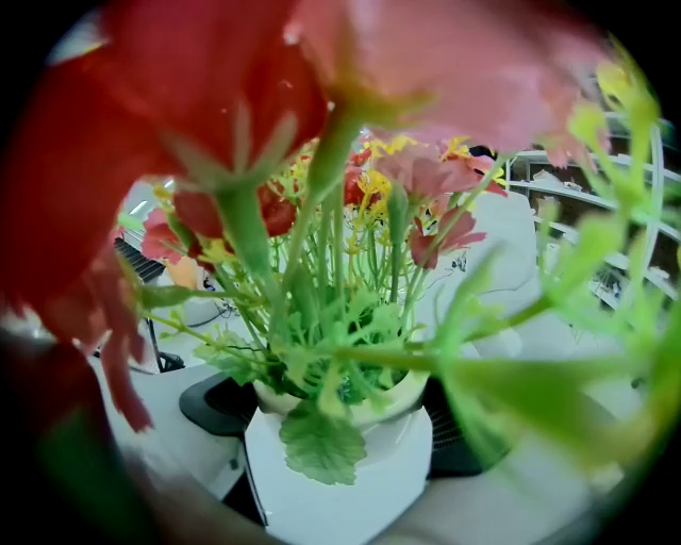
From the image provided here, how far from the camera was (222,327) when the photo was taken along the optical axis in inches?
50.00

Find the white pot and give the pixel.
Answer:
[398, 401]

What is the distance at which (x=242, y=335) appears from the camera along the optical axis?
116.0cm
